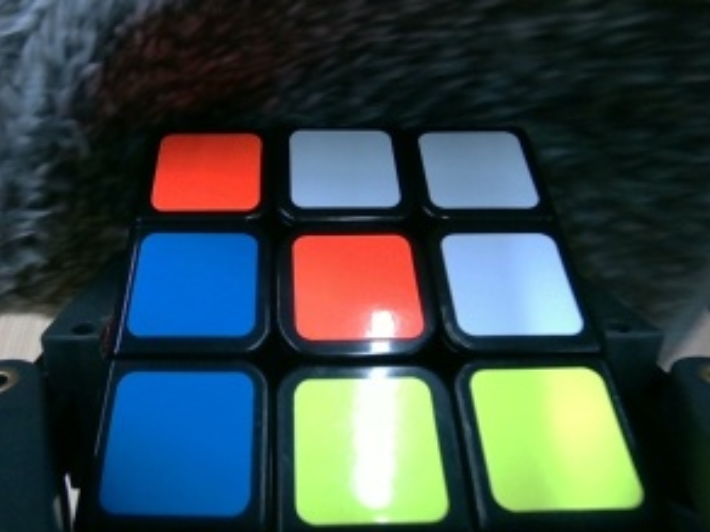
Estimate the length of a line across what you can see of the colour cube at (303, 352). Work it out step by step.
Actual size: about 6.4 cm
Edges: (114, 356), (600, 346)
Apparent size = sqrt((600 - 114)^2 + (356 - 346)^2) = 486 px
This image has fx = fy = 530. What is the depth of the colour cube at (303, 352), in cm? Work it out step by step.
Depth = focal length * actual size / apparent size = 530 * 6.4 / 486 = 7.0 cm
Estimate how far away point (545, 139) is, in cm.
10.7
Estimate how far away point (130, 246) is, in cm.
7.8
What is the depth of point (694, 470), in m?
0.058
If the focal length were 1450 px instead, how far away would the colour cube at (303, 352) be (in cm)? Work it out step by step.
Depth = focal length * actual size / apparent size = 1450 * 6.4 / 486 = 19.1 cm
